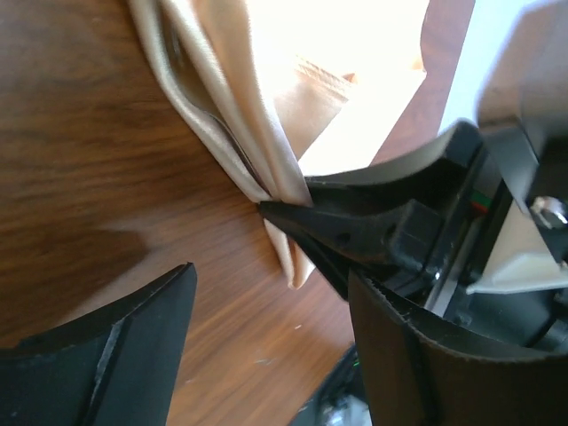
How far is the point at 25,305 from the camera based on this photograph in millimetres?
116

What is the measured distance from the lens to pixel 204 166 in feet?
0.545

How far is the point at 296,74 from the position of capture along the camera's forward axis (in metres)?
0.196

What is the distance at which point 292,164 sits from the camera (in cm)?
16.2

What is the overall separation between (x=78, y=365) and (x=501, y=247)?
11.9 cm

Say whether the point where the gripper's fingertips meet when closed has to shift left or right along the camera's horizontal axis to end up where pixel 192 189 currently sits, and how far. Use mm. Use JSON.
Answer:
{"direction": "left", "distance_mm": 38}

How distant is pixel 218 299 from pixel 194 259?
0.140 ft

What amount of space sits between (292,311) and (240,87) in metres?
0.235

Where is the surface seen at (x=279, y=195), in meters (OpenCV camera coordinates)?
(-0.006, -0.011, 0.182)

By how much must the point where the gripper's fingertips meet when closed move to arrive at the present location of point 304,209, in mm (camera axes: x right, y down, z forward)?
(16, -27, 29)

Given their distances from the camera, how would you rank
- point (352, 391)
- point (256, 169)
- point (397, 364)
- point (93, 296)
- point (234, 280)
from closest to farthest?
point (397, 364)
point (93, 296)
point (256, 169)
point (234, 280)
point (352, 391)

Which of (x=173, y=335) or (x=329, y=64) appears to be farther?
(x=329, y=64)

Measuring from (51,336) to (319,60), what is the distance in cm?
20.0

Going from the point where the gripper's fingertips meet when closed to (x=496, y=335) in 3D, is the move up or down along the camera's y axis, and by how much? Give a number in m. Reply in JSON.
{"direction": "down", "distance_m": 0.021}

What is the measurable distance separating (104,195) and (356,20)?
0.208m

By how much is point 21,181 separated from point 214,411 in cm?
21.7

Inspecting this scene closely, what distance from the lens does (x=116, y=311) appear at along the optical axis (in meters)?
0.092

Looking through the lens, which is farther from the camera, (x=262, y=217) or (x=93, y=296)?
(x=262, y=217)

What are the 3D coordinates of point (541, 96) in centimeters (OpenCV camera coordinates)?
(4.8, -2.3, 6.5)

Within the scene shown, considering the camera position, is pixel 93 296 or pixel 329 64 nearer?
pixel 93 296

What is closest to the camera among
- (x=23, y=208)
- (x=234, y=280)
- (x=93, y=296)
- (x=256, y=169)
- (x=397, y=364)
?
(x=397, y=364)

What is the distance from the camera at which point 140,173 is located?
0.137m

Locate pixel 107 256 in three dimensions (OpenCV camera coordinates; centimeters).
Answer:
(-7.2, 1.6, 13.7)

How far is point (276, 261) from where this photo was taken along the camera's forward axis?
261 mm

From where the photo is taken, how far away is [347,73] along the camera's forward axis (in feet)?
0.829

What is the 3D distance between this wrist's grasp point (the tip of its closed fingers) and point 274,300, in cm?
13.9

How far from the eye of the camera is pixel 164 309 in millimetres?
110
